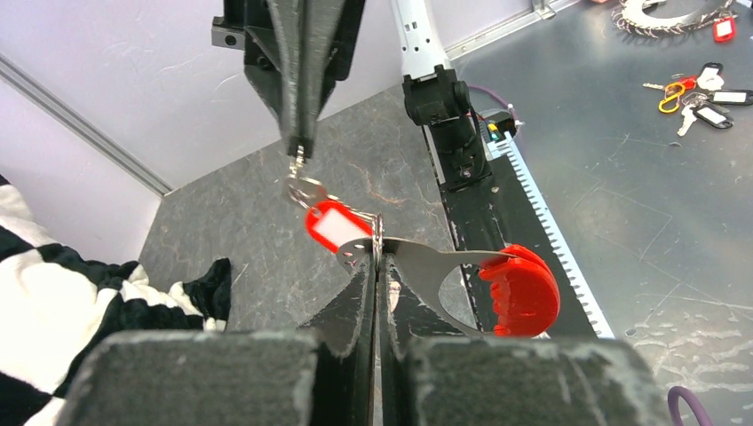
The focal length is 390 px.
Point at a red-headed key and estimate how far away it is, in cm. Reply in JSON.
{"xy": [524, 288], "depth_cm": 14.5}
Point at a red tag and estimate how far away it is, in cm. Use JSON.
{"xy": [328, 225], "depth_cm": 16.4}
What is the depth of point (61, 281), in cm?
50.5
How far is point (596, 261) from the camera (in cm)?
43.5
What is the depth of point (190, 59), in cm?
80.4
